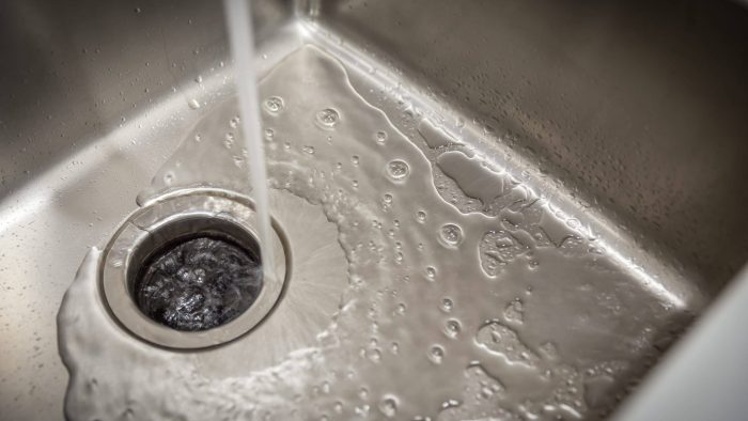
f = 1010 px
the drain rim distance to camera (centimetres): 61
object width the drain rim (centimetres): 11
